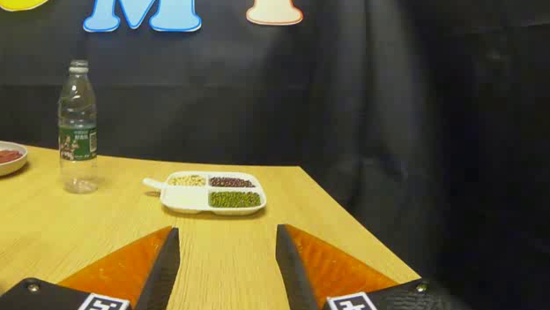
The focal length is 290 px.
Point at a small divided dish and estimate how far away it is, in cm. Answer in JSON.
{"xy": [187, 198], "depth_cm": 38.8}
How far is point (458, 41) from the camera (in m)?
0.46
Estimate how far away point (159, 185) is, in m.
0.43
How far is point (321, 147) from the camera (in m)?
0.76
